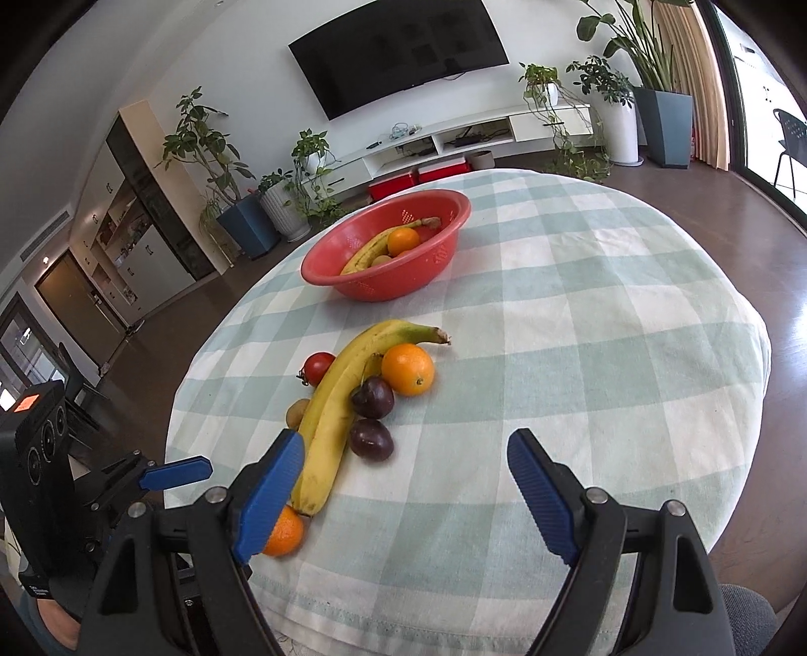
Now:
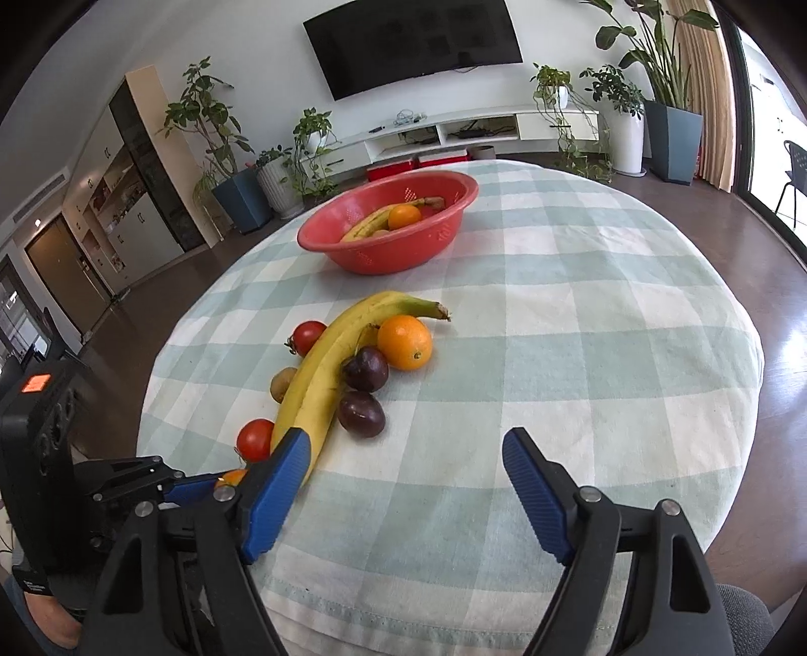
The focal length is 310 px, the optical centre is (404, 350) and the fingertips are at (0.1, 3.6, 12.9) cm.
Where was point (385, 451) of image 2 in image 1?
[394, 474]
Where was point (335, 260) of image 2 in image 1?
[339, 290]
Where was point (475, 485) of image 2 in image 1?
[479, 501]
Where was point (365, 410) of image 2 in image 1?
[373, 437]
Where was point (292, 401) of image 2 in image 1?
[306, 432]
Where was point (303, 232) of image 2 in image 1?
[306, 265]
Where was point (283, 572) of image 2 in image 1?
[306, 588]
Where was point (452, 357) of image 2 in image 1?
[454, 380]
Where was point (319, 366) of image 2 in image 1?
[329, 397]
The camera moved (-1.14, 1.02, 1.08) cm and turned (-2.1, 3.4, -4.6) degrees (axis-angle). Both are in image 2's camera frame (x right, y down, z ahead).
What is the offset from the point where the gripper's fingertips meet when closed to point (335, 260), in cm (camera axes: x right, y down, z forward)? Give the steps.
Same point in image 1: (339, 290)
Lens distortion: too large to triangulate
Depth by eye: about 28.6 cm
Right of the camera: about -6.7 cm
Down from the camera: about -8.7 cm
Offset = (right, down, depth) - fingertips = (-6.7, -8.7, 28.6) - (0.1, 3.6, 12.9) = (-6.8, -12.3, 15.7) cm
Would closing now pinch that exact spot? no
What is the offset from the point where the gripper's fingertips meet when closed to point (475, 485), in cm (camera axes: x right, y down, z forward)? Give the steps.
Same point in image 1: (479, 501)
Lens distortion: large, but it has little effect on this depth
With the camera's turn undone = (479, 501) rotated by (2.1, -3.4, 4.6) degrees = (447, 490)
Shift in x = 447 - 475 = -28 px
Pixels from centre = 447 - 404 = 43 px
Depth = (focal length * move right - pixels from centre * move ahead) / shift = (310 * (-1.14) - 43 * 1.08) / (-28) = (-353.4 - 46.44) / (-28) = -399.84 / (-28) = 14.3 cm
Right of the camera: about 3.6 cm
Down from the camera: about 6.7 cm
Offset = (right, down, depth) - fingertips = (3.6, 6.7, 14.3) - (0.1, 3.6, 12.9) = (3.5, 3.1, 1.4) cm
Would closing now pinch that exact spot? no
